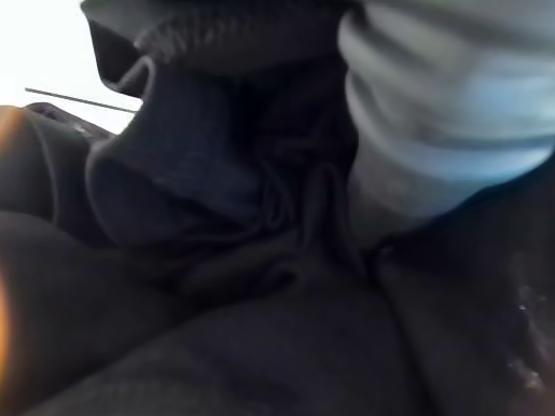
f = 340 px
Please determine how far apart pixel [378, 397] and pixel [17, 324] are. [mm]
72 mm
From the camera, how far is pixel [107, 341]? [mm]
72 mm
Quick one: depth of pixel [378, 397]? [mm]
64 mm
Compute the depth of pixel [538, 150] in camera coordinates. [mm]
57 mm
Checking: how far is pixel [107, 341] from pixel [334, 369]? [mm]
48 mm
